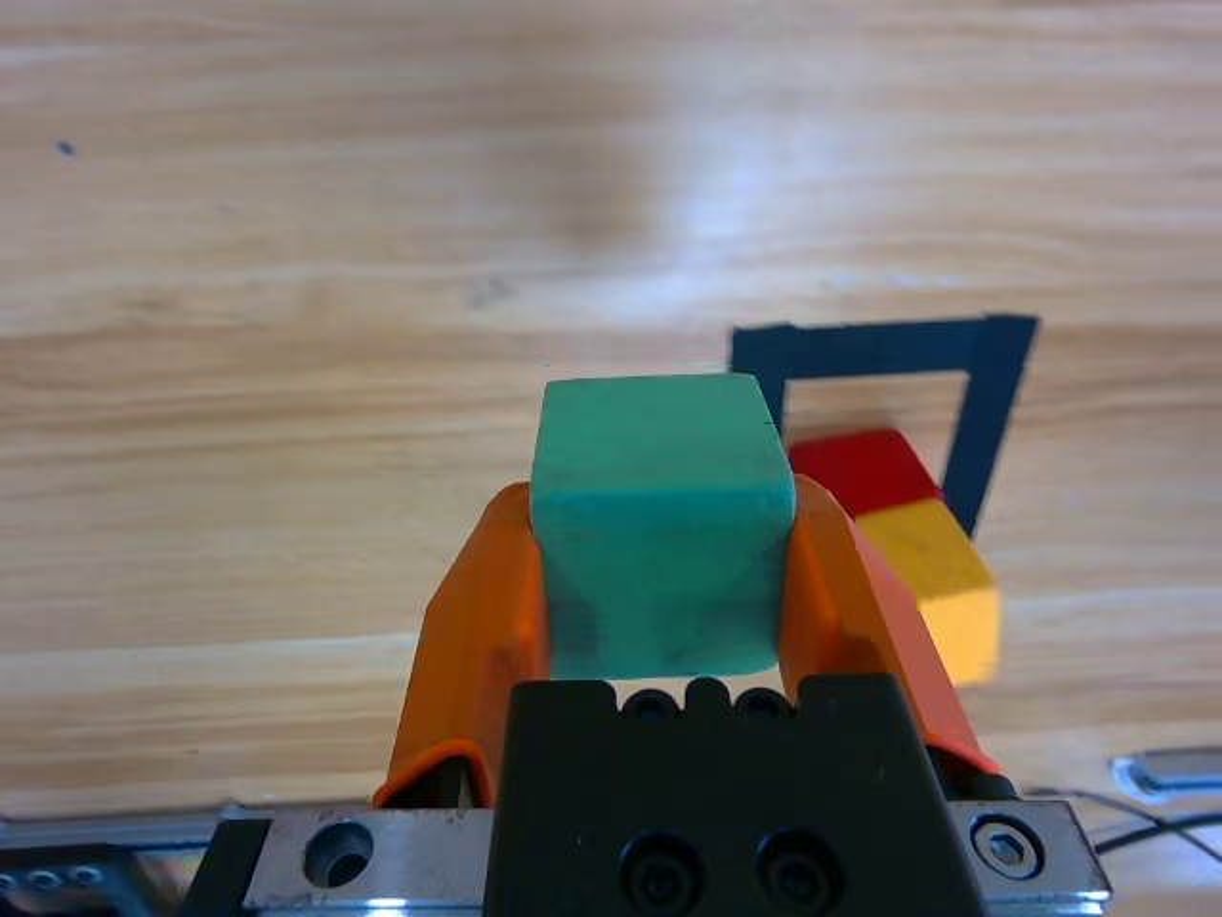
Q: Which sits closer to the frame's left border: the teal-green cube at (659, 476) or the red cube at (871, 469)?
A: the teal-green cube
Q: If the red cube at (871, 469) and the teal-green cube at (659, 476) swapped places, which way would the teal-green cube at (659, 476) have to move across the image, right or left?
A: right
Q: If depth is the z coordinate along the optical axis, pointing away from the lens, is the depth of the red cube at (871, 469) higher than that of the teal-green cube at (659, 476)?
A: yes
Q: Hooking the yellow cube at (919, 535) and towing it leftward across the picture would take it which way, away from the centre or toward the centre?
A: toward the centre
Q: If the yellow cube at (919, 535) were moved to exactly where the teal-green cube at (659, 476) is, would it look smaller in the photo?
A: no
